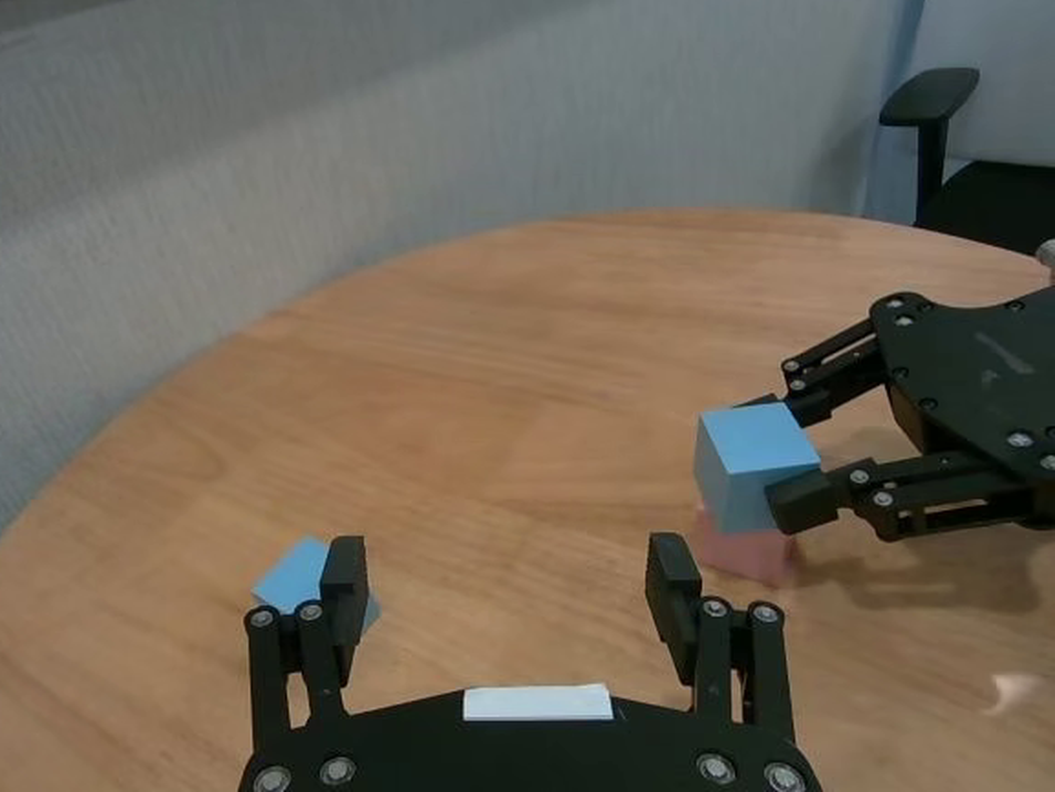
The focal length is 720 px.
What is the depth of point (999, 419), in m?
0.206
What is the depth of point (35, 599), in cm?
32.4
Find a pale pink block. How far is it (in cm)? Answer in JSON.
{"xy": [759, 555], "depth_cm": 25.4}
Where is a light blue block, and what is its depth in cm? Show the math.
Pixel: (752, 445)
Opposite edges: (695, 475), (820, 459)
Span in pixels = √((820 − 695)² + (475 − 459)²) = 126 px
True span ≈ 4.3 cm
Distance = focal length × true span / span in pixels = 720 × 4.3 / 126 = 24.6 cm
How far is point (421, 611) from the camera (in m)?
0.279
